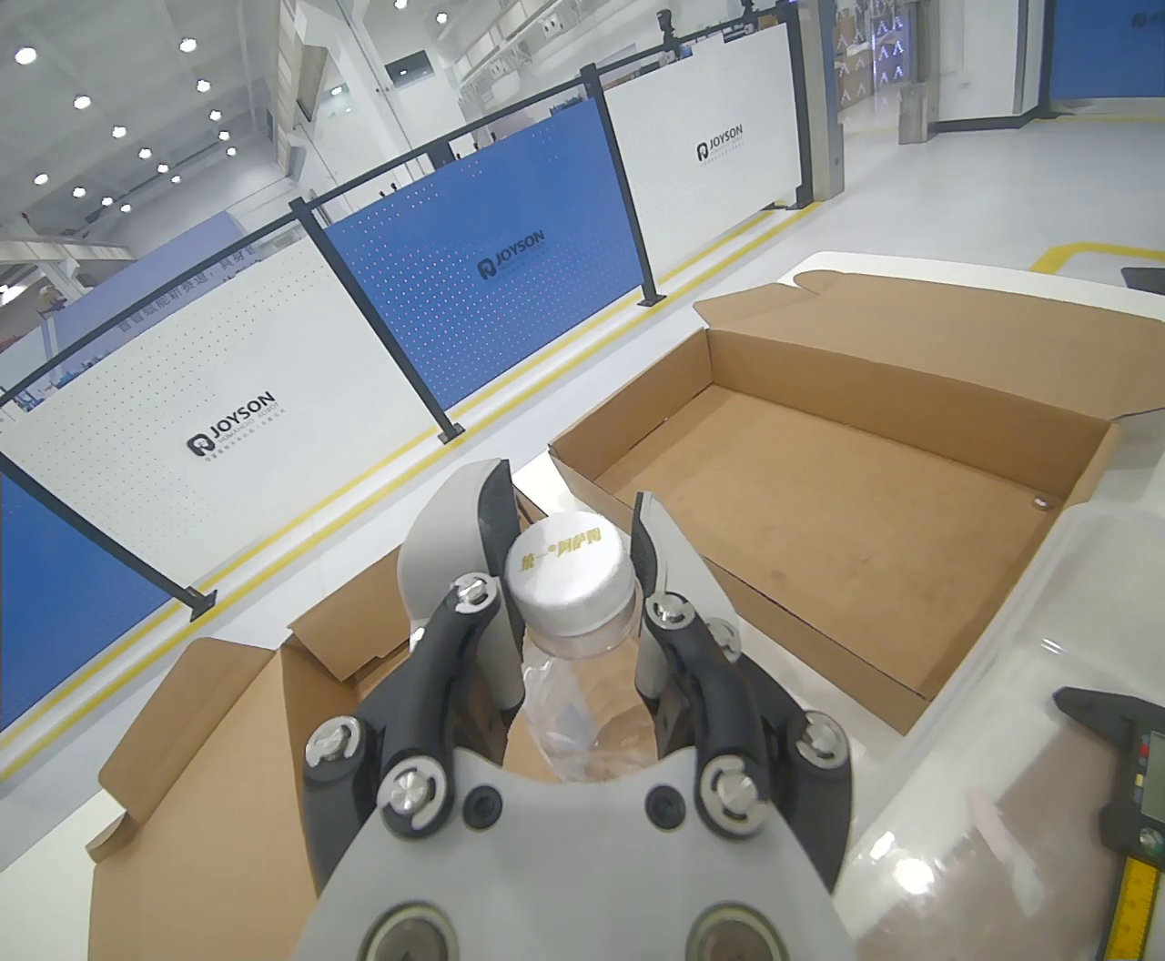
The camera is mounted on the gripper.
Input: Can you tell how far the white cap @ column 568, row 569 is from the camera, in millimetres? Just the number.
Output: 114
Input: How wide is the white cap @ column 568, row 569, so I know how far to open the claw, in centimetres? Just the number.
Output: 3.1
